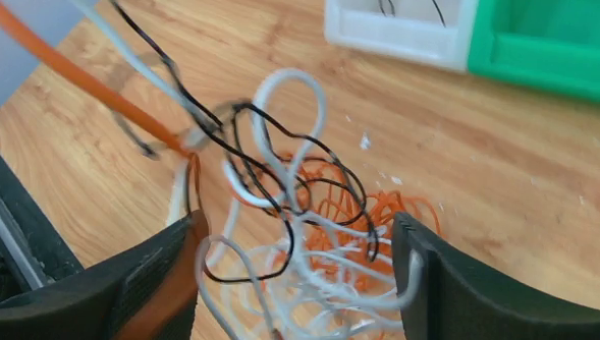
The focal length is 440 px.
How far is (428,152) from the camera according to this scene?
1.022 feet

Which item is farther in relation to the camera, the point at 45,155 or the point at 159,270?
the point at 45,155

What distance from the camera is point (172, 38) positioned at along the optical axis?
501 mm

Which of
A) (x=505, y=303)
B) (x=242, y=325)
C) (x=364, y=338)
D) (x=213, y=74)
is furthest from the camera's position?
(x=213, y=74)

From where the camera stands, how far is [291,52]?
0.41 m

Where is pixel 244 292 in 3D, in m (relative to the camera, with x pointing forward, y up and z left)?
(0.321, -0.089, 0.040)

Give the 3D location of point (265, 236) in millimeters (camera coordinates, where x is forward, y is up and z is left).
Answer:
(336, -51, 26)

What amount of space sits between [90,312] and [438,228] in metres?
0.25

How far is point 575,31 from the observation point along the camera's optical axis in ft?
0.99

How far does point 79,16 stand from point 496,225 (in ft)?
2.07

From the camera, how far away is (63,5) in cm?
62.4

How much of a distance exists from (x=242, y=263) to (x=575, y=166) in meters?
0.24

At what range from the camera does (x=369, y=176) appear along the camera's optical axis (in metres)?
0.32

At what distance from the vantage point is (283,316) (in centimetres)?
29.6

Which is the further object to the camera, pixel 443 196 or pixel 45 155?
pixel 45 155

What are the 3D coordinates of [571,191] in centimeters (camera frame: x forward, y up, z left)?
(26.1, -1.3, -16.7)

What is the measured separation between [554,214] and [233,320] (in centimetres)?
22.5

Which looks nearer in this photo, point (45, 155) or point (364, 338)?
point (364, 338)

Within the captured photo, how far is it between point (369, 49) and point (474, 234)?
16.1 centimetres

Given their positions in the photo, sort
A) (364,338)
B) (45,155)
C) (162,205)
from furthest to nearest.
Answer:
(45,155) → (162,205) → (364,338)

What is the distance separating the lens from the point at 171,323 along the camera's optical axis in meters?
0.11

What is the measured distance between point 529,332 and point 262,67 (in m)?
0.39

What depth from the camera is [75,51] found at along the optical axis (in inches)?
22.61
